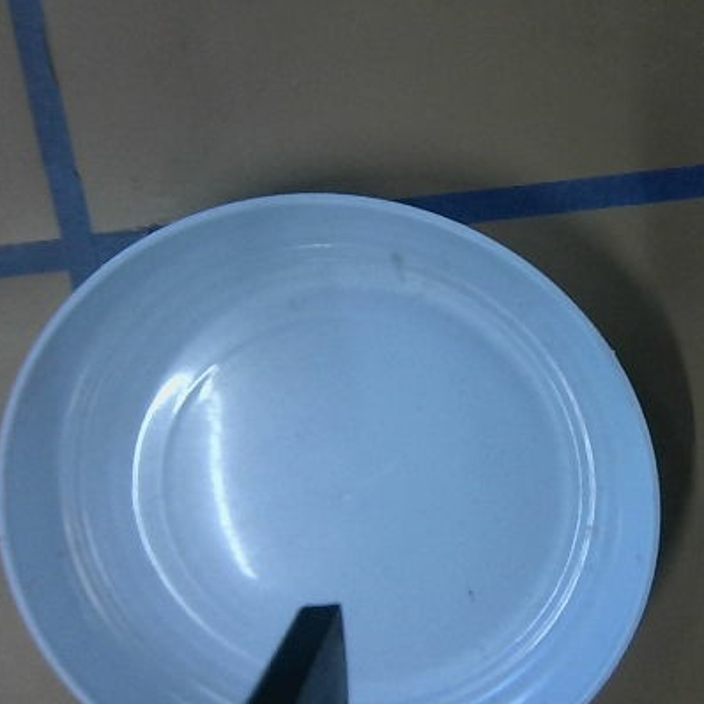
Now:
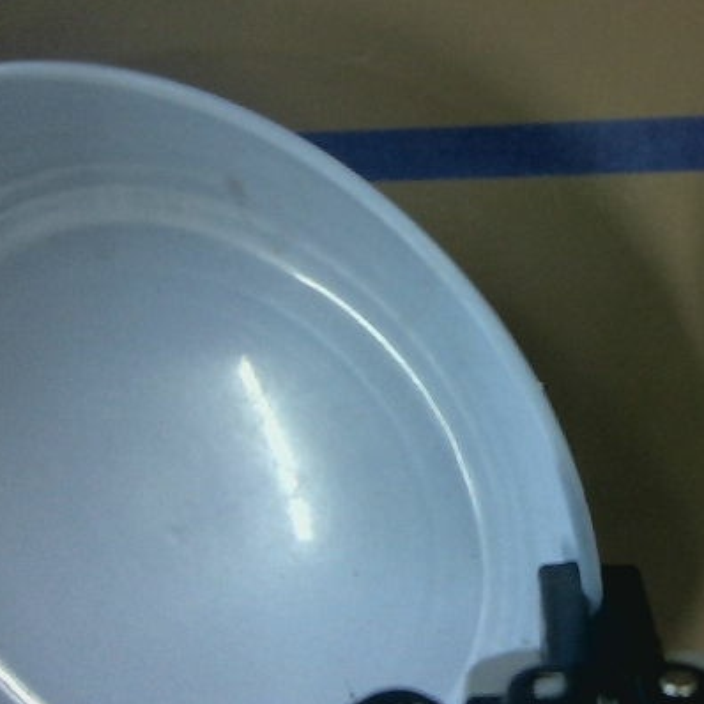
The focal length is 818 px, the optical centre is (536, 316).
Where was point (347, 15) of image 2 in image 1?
[452, 122]
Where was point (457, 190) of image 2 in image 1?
[526, 224]
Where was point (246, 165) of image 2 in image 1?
[411, 217]
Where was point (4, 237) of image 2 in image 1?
[238, 278]
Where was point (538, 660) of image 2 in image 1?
on the gripper
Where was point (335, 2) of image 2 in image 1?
[444, 115]
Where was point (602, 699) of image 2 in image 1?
on the gripper
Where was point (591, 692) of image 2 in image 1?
on the gripper
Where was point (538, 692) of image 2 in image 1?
on the gripper
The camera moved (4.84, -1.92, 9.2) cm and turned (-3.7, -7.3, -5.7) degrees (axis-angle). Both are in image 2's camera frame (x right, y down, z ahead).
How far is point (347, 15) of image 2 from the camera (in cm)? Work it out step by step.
Same point in image 1: (452, 122)
Lens distortion: small
Without the rotation = (452, 122) rotated by (3.7, 7.3, 5.7) degrees = (578, 64)
Disparity in x = 578 - 347 = 231 px
Pixels from centre = 578 - 536 = 42 px
Depth = (focal length · move right - pixels from centre · move ahead) / disparity = (818 · 4.84 - 42 · 9.2) / 231 = (3959.12 - 386.4) / 231 = 3572.72 / 231 = 15.5 cm
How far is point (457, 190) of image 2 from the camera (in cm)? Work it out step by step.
Same point in image 1: (526, 224)
Lens distortion: small
Without the rotation = (526, 224) rotated by (3.7, 7.3, 5.7) degrees = (643, 174)
Disparity in x = 643 - 457 = 186 px
Pixels from centre = 643 - 536 = 107 px
Depth = (focal length · move right - pixels from centre · move ahead) / disparity = (818 · 4.84 - 107 · 9.2) / 186 = (3959.12 - 984.4) / 186 = 2974.72 / 186 = 16.0 cm
